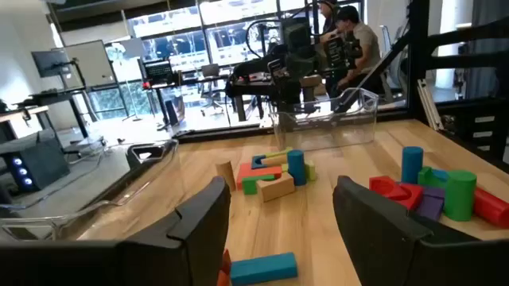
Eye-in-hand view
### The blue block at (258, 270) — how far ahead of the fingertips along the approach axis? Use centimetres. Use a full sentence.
The approach depth from the fingertips to the blue block at (258, 270) is about 11.7 cm.

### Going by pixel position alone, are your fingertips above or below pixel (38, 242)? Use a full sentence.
In the frame, the fingertips are above pixel (38, 242).

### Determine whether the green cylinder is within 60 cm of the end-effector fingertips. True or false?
true

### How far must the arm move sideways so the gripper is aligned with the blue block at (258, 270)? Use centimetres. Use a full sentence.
The lateral offset of the blue block at (258, 270) from the gripper fingertips is 0.9 cm to the left.

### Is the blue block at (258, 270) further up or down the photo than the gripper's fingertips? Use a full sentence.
In the photo, the blue block at (258, 270) appears further down.

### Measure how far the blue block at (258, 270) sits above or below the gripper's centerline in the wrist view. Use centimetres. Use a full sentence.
For the arm to point straight at the blue block at (258, 270), its up/down shift in the gripper's own frame is 16.5 cm down.

